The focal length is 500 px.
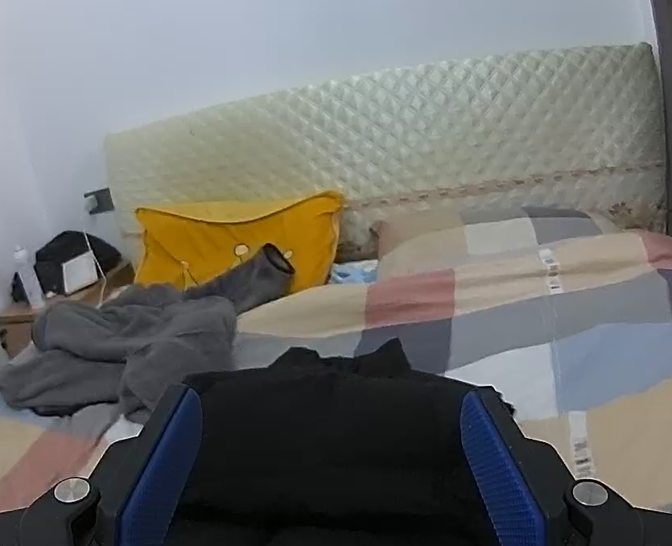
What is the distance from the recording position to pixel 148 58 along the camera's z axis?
1.431m

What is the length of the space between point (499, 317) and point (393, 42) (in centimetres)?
84.5

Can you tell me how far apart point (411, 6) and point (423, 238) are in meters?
0.667

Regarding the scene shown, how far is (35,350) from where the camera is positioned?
1062mm

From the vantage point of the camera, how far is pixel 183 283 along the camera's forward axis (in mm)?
1316

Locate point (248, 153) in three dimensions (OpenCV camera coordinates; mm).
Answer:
(-253, -346, 1391)

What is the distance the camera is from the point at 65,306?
41.64 inches

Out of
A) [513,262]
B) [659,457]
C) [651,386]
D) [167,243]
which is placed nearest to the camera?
[659,457]

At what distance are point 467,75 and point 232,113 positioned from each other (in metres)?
0.671

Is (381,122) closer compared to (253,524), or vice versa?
(253,524)

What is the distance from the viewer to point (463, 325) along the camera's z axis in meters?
0.899

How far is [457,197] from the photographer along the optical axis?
4.324 ft

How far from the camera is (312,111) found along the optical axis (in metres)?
1.329

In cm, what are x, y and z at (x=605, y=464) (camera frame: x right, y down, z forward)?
(34.5, 24.4, 53.1)

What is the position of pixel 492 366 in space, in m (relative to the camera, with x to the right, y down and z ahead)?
(0.256, 0.153, 0.771)

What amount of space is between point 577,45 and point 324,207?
2.857 feet

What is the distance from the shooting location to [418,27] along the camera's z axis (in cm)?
125.8

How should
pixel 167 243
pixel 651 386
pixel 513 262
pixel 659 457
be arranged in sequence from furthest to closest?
pixel 167 243 → pixel 513 262 → pixel 651 386 → pixel 659 457

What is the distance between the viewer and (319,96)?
131.3cm

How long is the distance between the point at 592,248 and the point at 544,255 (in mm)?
114

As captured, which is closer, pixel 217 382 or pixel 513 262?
pixel 217 382

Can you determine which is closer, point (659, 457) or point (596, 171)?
point (659, 457)

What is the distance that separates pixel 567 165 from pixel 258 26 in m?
0.975
